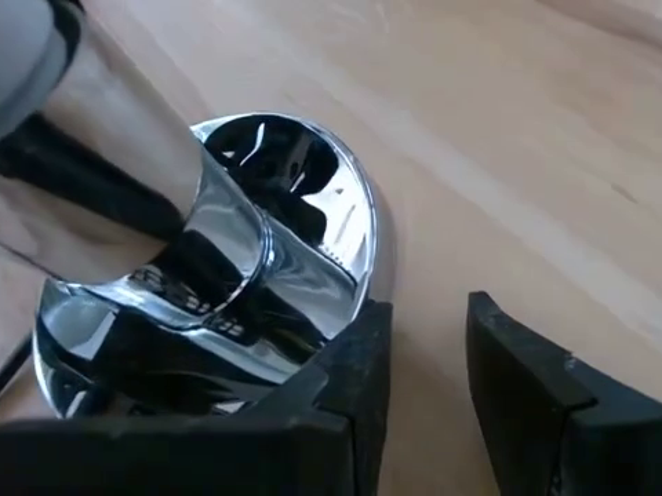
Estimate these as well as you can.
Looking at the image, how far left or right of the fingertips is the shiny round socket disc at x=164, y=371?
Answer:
65 mm left.
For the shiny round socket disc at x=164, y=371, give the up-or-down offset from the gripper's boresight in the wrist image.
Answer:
Go 11 mm down.
